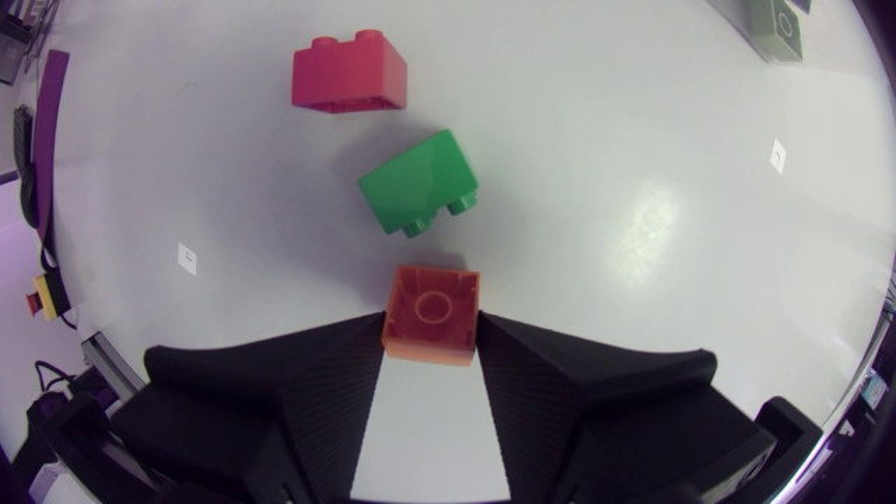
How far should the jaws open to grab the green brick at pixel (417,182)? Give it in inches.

0.8 inches

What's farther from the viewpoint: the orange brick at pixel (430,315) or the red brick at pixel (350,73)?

the orange brick

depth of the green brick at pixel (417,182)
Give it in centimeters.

9.0 centimeters

